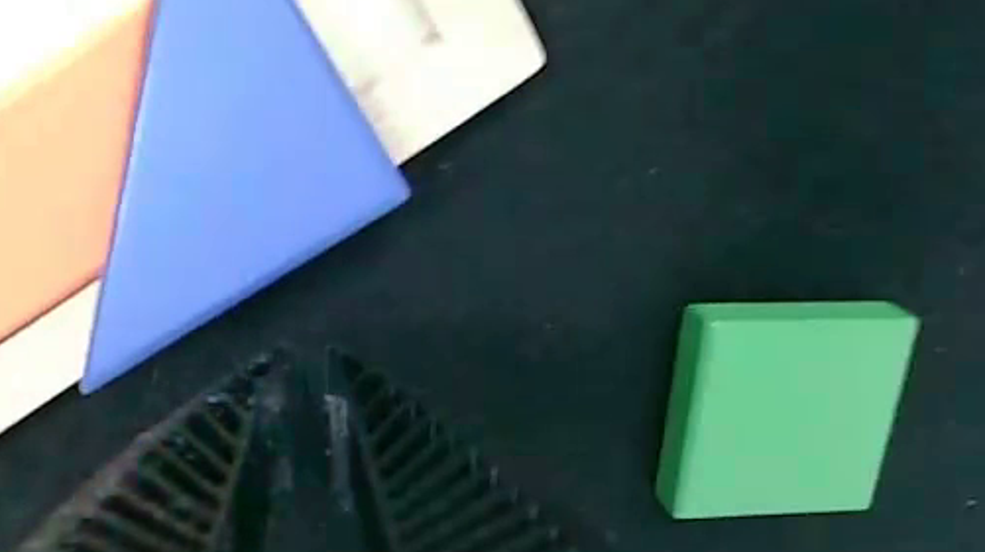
gripper aperture needed for the green square?
=> approx. 3.7cm
Estimate the distance from the camera to the green square.
=> approx. 14.2cm
